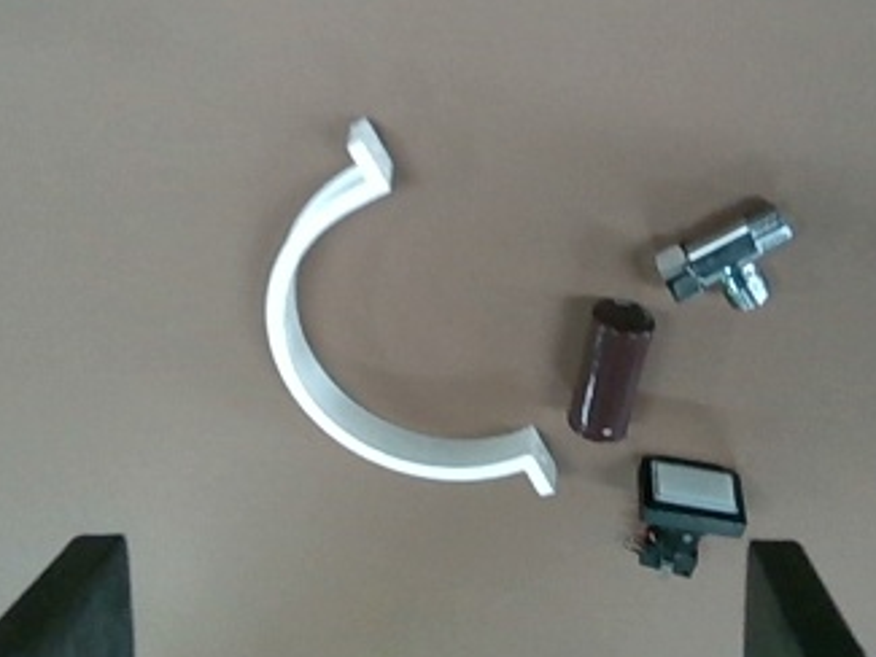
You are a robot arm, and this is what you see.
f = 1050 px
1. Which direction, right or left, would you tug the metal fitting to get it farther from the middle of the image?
Right.
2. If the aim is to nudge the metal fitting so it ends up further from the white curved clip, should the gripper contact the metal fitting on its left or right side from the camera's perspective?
Left.
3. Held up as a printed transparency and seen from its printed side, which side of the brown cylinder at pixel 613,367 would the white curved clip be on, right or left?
Left.
